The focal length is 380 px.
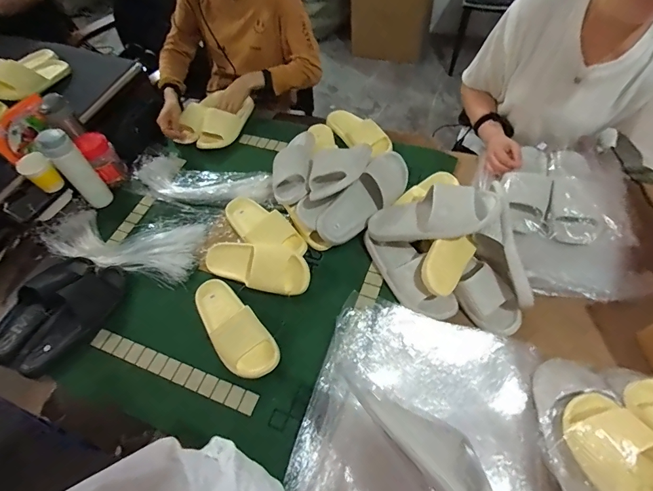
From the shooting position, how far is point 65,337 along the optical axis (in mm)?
787

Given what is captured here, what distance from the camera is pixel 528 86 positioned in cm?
89.6

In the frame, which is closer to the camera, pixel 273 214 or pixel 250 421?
pixel 250 421

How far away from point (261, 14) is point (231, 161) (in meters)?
0.42

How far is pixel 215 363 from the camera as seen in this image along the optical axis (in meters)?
0.74

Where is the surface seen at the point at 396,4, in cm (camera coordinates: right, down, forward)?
(35.1, -121.1, 192.1)

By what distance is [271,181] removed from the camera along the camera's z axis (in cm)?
95.7

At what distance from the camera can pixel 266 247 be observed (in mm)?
822

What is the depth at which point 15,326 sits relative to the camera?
31.29 inches

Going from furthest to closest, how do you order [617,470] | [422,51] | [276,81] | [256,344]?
1. [422,51]
2. [276,81]
3. [256,344]
4. [617,470]

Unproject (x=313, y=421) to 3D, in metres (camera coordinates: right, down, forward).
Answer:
(-0.024, 0.308, 0.672)

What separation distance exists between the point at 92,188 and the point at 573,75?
1.15m

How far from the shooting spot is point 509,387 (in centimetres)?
67.1

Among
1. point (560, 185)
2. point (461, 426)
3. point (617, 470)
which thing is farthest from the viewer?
point (560, 185)

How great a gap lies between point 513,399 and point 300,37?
1.05 meters

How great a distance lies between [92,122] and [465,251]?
1052mm

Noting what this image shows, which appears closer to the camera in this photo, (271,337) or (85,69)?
(271,337)

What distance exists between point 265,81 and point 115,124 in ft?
1.50

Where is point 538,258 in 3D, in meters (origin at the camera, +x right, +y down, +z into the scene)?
(0.456, 0.027, 0.822)

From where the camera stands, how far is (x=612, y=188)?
89.7cm

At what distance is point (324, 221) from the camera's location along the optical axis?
85.1 cm

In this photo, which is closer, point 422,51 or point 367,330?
point 367,330

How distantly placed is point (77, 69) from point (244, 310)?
0.96 m
